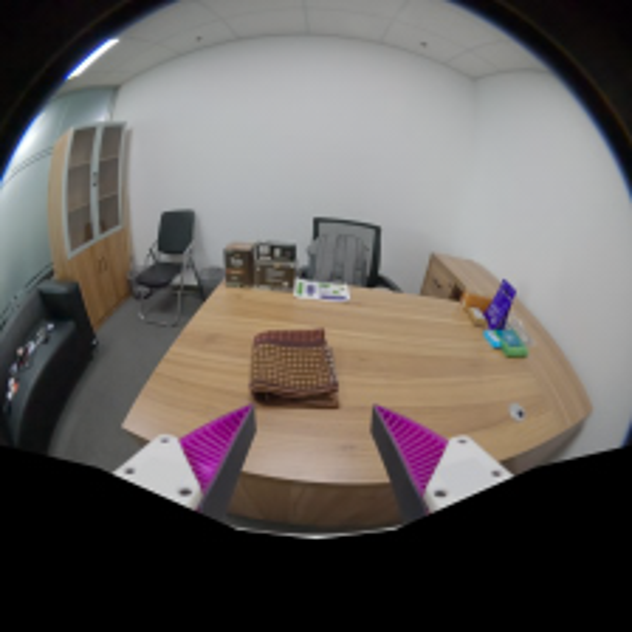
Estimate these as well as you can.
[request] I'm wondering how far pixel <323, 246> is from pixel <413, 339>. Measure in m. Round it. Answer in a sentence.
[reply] The Euclidean distance from pixel <413, 339> to pixel <323, 246> measures 0.8 m.
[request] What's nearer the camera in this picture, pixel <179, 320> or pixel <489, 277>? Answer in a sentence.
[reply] Of pixel <489, 277> and pixel <179, 320>, the one nearer the lens is pixel <489, 277>.
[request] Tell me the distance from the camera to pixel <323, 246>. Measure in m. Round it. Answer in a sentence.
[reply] As far as I can tell, pixel <323, 246> is 1.3 m from the camera.
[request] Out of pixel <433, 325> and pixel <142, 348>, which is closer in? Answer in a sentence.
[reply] Out of pixel <433, 325> and pixel <142, 348>, closest to the camera is pixel <433, 325>.
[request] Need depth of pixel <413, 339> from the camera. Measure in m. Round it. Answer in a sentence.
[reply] The estimated depth of pixel <413, 339> from the camera is 0.7 m.
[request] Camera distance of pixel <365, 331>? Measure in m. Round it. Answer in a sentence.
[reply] Looking through the camera, pixel <365, 331> is about 0.7 m away.
